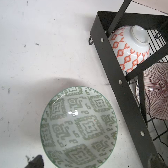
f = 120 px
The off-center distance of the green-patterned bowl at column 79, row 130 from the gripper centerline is 1.1 inches left.
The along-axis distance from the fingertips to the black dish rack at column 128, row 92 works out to 5.0 inches.
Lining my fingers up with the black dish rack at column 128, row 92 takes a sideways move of 2.4 inches right.
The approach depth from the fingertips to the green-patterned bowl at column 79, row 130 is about 4.2 inches.
